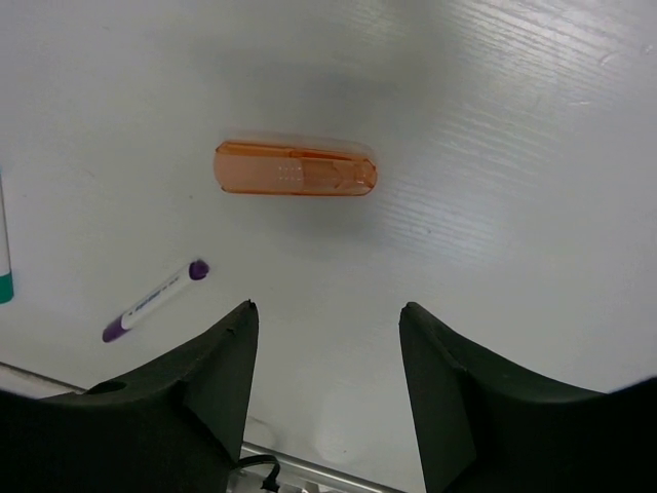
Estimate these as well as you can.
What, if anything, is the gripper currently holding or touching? Nothing; the jaws are open and empty.
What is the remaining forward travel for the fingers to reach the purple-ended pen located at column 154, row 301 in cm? Approx. 7.8 cm.
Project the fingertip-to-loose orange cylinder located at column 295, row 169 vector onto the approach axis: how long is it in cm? Approx. 8.5 cm.
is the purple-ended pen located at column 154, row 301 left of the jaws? Yep.
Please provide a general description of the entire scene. A translucent orange, tube-like object lies on a pale, glossy surface, with a white marker that has purple ends to its lower left. Part of another white object with a green end is visible at the left edge. Two dark gripper fingers extend into view from the bottom, and a metallic rail or rod runs along the lower edge of the surface.
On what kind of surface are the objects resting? The objects are resting on a smooth, whitish-grey surface that reflects some light.
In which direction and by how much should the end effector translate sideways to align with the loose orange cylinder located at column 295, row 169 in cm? Left 1.7 cm.
